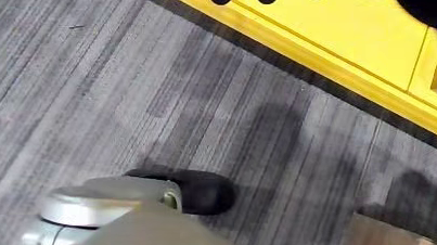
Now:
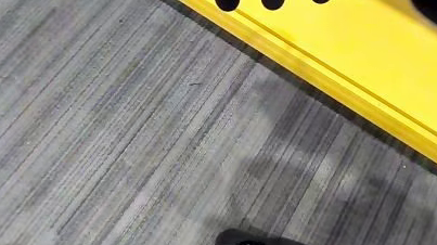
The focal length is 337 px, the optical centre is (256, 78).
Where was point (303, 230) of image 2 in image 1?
[209, 160]
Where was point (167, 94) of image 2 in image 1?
[44, 40]
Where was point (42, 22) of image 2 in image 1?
out of view
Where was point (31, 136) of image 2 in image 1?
out of view
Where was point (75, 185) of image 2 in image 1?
out of view
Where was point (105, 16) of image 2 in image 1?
out of view
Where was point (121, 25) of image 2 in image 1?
out of view
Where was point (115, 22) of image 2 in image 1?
out of view
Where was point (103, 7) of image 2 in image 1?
out of view
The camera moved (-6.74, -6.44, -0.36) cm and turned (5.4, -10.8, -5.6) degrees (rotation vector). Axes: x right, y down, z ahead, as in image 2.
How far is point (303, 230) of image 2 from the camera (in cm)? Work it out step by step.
Match in image 1: (209, 160)
Lens distortion: small
With the camera's turn undone = (209, 160) rotated by (-5.4, 10.8, 5.6) degrees = (263, 191)
Parallax in x = 263 - 303 = -40 px
Pixels from centre = 263 - 256 = 7 px
Depth = (focal length * move right - pixels from centre * move ahead) / parallax = (337 * (-6.74) - 7 * (-0.36)) / (-40) = (-2271.38 - (-2.52)) / (-40) = -2268.86 / (-40) = 56.7 cm
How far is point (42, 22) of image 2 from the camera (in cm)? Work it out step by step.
Match in image 1: out of view, so can't triangulate
Estimated depth: about 64.6 cm
